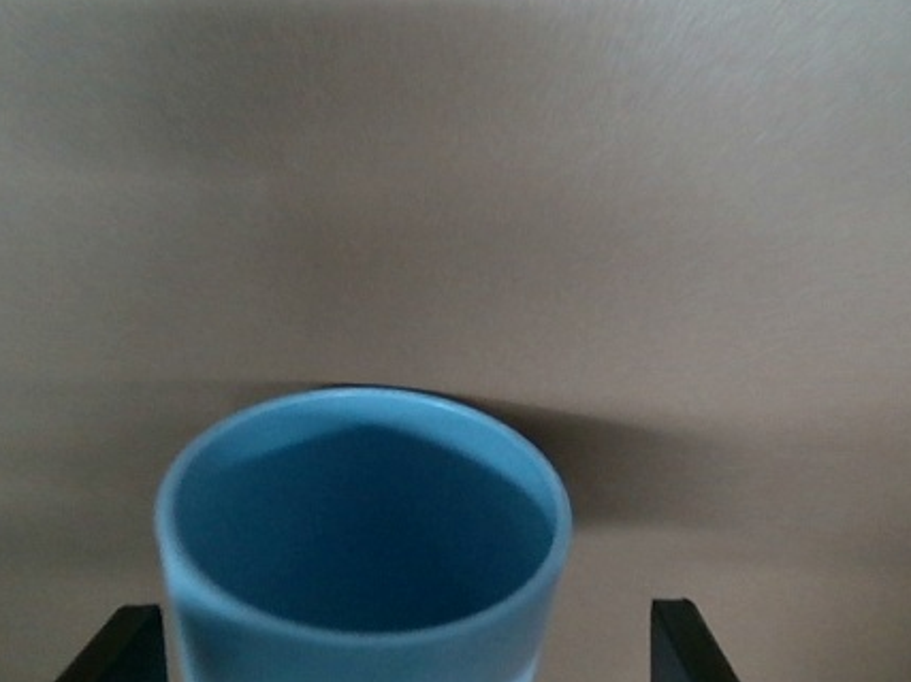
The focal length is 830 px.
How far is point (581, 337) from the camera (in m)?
0.18
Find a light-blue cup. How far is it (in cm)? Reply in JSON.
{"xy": [365, 538], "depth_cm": 19.4}
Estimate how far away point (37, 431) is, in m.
0.19
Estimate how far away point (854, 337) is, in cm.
17.7
